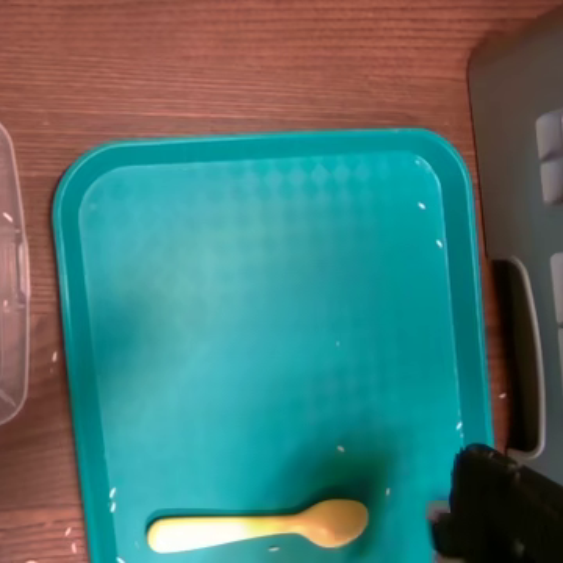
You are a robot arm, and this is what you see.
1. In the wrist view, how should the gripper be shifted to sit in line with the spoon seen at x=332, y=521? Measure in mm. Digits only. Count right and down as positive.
(88, 243)
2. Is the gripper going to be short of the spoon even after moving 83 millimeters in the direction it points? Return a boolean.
True
